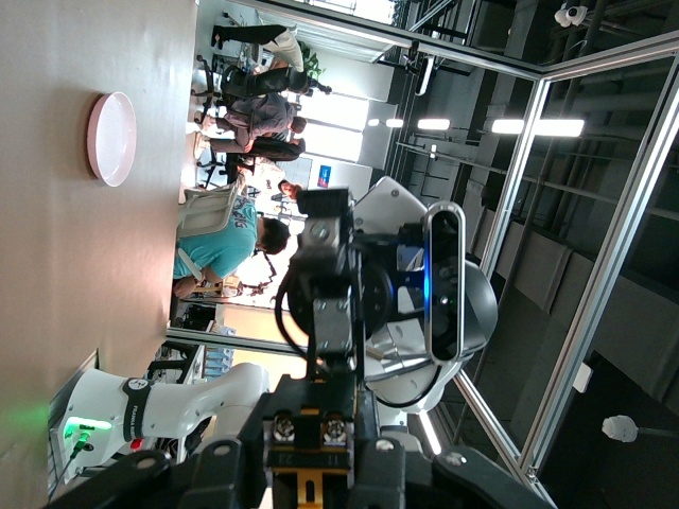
1. What's the range from the camera to the spot at pixel <520, 176>?
1401mm
2. the spot at pixel <160, 278> or the spot at pixel <193, 270> nearer to camera
the spot at pixel <160, 278>
3. Range to the point near <307, 440>?
125mm
4. Which one is more in the foreground, the spot at pixel <222, 449> or the spot at pixel <639, 52>?
the spot at pixel <222, 449>
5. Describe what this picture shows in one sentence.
A sideways view of a robotics workspace shows a black gripper and a robot with a white, rounded head at a table holding a pink dish, with a white robot arm at the lower left and several people in the background.
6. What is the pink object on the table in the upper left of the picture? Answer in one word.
Plate
